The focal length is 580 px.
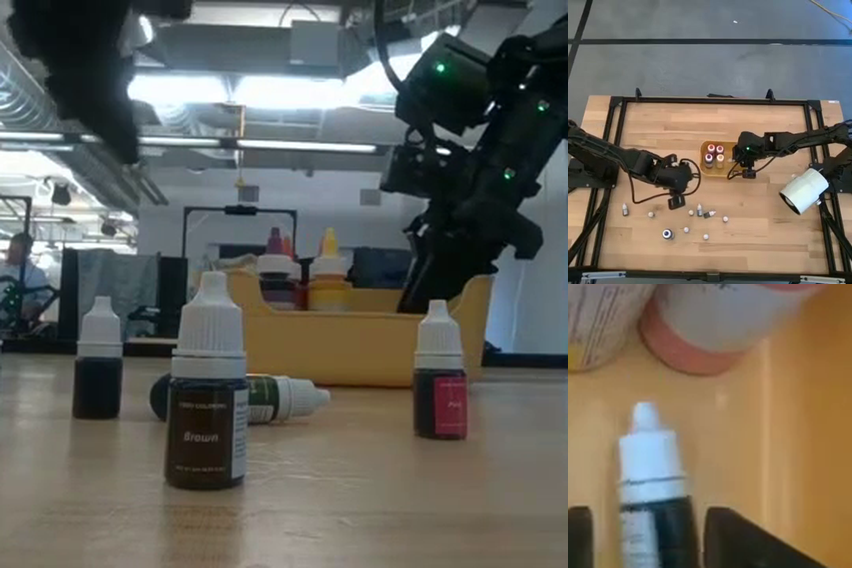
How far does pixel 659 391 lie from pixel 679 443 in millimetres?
15

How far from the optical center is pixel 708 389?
16.3cm

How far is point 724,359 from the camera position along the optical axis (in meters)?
0.152

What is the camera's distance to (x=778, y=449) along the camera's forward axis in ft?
0.543

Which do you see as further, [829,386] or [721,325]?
[829,386]

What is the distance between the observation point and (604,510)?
14.6cm

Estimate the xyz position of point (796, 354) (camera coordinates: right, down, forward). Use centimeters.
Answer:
(2.3, -2.0, 17.1)

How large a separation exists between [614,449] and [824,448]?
5.7cm

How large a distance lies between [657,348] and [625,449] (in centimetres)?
2.9

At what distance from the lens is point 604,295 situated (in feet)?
0.356

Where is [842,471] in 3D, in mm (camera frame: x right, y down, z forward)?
(33, 12, 158)

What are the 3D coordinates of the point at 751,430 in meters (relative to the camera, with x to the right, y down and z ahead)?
(0.011, 0.001, 0.164)

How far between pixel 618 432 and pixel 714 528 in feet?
0.185

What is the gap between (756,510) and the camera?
160mm

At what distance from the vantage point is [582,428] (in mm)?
149

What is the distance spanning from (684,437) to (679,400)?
10mm

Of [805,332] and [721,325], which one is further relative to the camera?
[805,332]

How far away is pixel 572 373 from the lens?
0.494ft

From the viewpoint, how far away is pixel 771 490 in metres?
0.162
